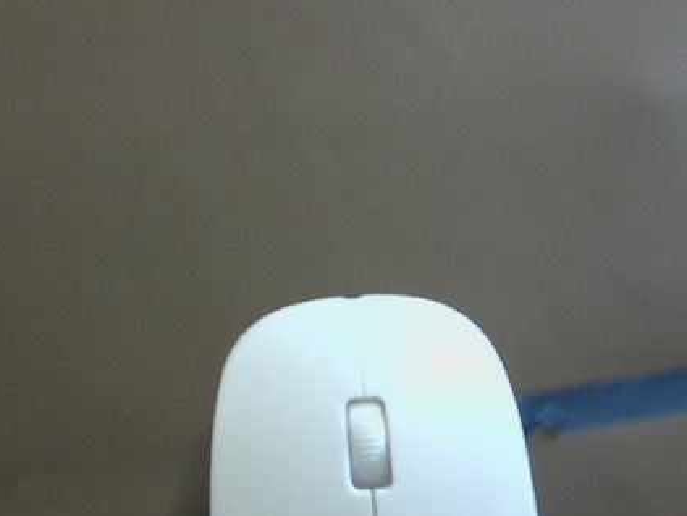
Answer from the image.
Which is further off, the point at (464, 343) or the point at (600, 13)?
point at (600, 13)
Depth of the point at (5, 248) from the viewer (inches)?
6.8
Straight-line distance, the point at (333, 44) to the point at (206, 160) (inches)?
1.7
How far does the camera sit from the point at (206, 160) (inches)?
7.0
